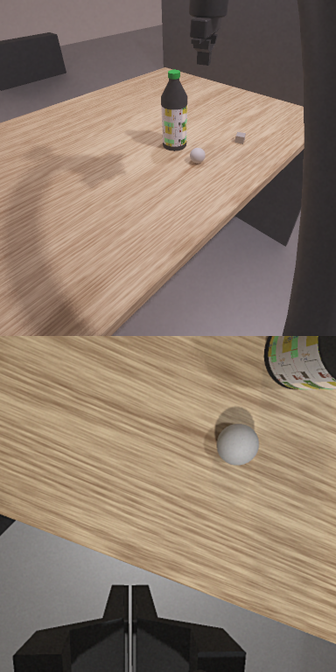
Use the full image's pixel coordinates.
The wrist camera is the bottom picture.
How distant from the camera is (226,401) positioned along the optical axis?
15.84 inches

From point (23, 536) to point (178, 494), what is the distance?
85.6cm

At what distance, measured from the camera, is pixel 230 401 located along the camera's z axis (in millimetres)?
402

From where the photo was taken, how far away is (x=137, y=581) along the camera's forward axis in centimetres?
121.4

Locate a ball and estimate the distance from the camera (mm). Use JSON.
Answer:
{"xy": [237, 444], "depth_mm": 375}

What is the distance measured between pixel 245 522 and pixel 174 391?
0.511ft

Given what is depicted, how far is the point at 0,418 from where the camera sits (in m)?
0.39

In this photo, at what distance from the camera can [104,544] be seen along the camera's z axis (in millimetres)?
435

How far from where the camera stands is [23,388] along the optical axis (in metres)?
0.39

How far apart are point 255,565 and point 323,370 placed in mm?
232

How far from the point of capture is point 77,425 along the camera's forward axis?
0.40 m

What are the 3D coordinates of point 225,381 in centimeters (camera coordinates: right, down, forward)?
(5.5, -11.9, 39.7)

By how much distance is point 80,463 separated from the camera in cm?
41.0

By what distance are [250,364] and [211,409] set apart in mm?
55

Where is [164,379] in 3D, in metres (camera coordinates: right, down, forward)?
(-0.003, -0.121, 0.393)

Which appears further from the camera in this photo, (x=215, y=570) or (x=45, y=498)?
(x=215, y=570)
